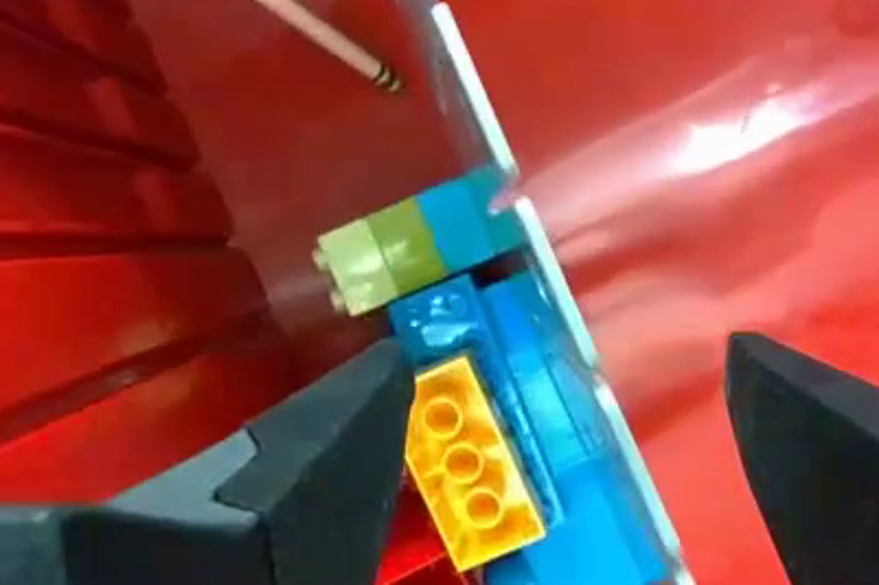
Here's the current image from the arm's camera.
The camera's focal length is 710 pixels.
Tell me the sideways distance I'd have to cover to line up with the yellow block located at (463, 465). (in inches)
Left by 0.9 in.

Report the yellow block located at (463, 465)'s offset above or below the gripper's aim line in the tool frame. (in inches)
Down by 3.1 in.

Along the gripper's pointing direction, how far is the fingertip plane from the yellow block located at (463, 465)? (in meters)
0.080 m.

